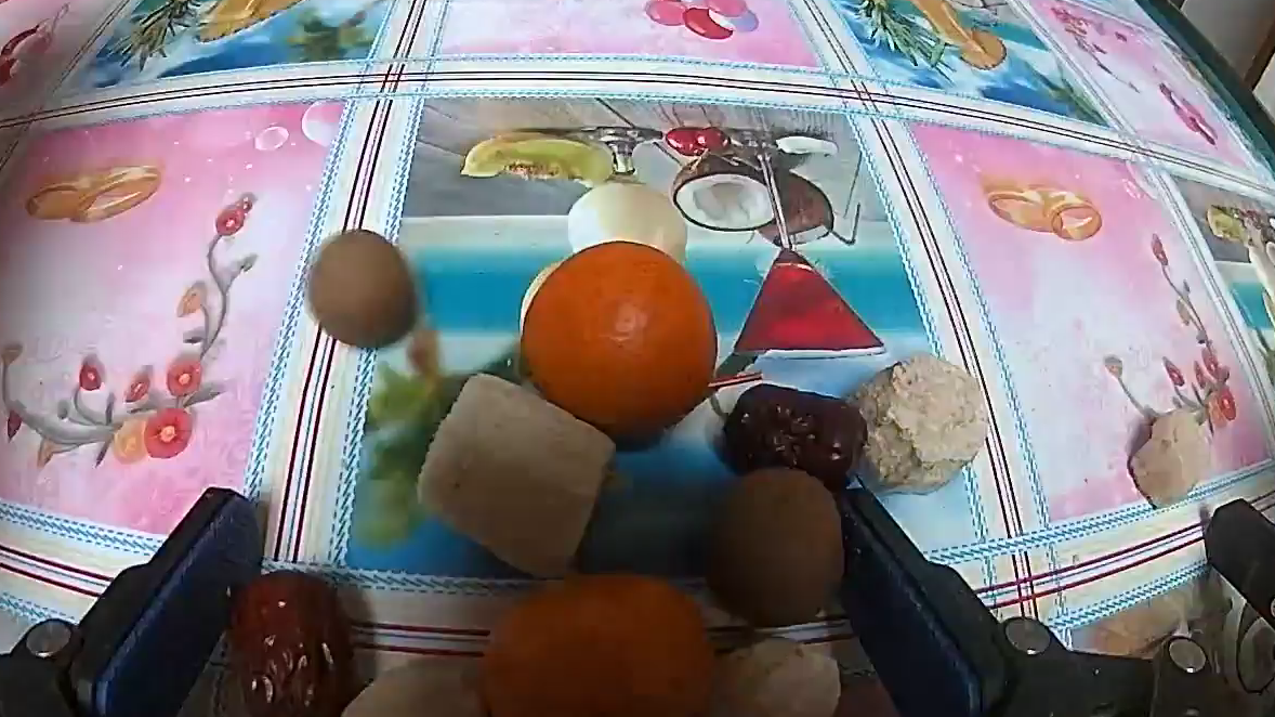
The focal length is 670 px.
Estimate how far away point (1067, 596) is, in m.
0.097
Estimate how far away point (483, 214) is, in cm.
15.6
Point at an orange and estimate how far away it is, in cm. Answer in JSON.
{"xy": [621, 327], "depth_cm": 10.4}
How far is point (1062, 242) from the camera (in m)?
0.155
